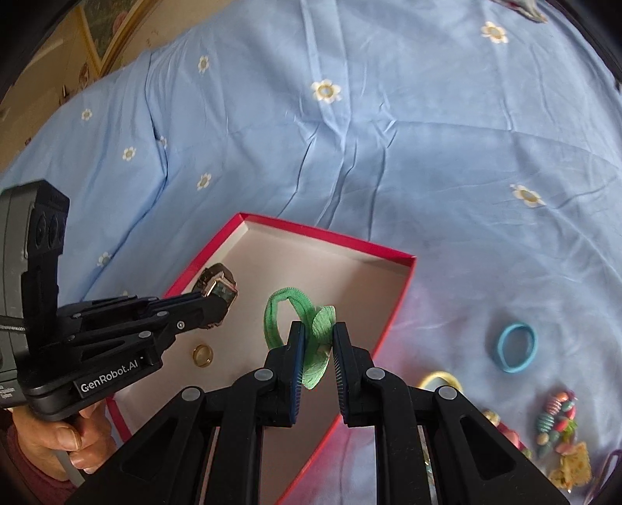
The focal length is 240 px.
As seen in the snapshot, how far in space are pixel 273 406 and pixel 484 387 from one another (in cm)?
14.7

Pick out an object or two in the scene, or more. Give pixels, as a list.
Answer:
- small gold ring [203,354]
- smooth blue band [517,348]
- yellow hoop [439,379]
- green hair tie [311,334]

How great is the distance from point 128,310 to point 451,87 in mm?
459

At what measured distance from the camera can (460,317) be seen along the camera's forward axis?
162 millimetres

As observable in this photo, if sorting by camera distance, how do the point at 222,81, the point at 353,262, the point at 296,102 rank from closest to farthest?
the point at 353,262 < the point at 296,102 < the point at 222,81

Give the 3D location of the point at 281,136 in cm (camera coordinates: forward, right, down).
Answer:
(37.2, -6.0, -22.6)

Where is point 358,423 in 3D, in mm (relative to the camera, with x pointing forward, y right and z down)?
(67, 14, 53)

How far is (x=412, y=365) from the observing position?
0.152 meters

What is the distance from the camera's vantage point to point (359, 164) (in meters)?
0.324

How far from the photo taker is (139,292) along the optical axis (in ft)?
1.058

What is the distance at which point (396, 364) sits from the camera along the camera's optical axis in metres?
0.156

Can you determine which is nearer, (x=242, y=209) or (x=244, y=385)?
(x=244, y=385)

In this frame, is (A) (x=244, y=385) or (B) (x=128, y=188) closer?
(A) (x=244, y=385)

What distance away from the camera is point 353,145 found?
0.332 meters

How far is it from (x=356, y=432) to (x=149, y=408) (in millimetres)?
206

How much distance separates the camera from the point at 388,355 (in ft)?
0.536

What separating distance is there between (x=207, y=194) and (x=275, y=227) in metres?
0.272

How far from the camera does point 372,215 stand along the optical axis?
25.9 centimetres
